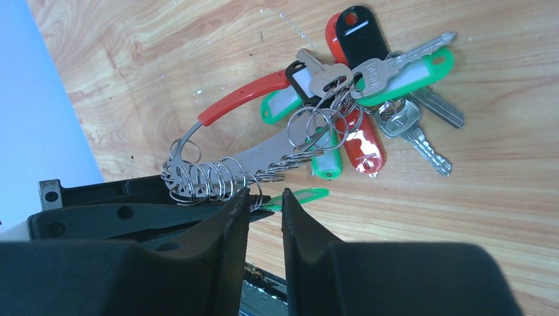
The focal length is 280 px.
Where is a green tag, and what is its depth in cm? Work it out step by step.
Location: (428, 69)
Edges: (401, 71), (411, 91)
Size in the image = √((411 - 401)² + (91 - 71)²) = 22 px
True size ≈ 1.1 cm
Distance = focal length · true size / size in the image = 280 · 1.1 / 22 = 14.0 cm
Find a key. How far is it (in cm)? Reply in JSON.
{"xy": [329, 74], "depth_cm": 16.4}
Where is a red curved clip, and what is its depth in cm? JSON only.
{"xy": [272, 82], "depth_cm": 19.1}
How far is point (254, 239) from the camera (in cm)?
32.0
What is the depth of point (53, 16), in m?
0.505
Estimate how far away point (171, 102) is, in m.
0.333
